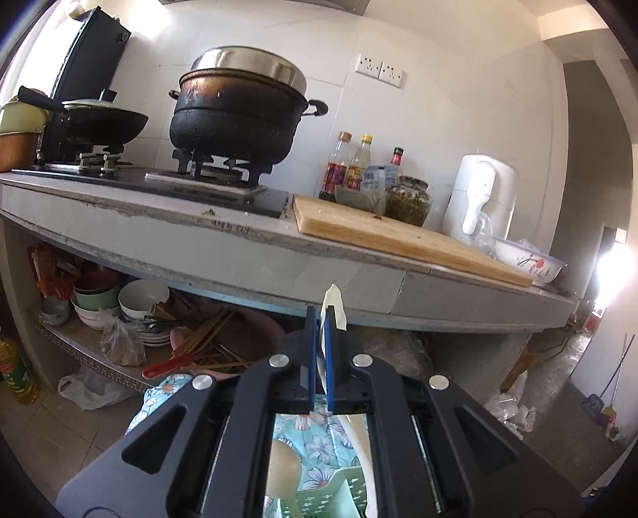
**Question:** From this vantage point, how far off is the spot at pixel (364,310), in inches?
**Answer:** 10.8

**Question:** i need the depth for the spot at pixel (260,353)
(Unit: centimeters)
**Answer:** 52.5

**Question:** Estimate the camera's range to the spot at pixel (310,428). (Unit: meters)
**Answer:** 0.299

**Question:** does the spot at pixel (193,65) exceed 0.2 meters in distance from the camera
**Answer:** Yep.

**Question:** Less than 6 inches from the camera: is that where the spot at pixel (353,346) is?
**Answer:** Yep.

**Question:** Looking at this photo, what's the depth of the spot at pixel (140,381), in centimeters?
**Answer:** 38.5

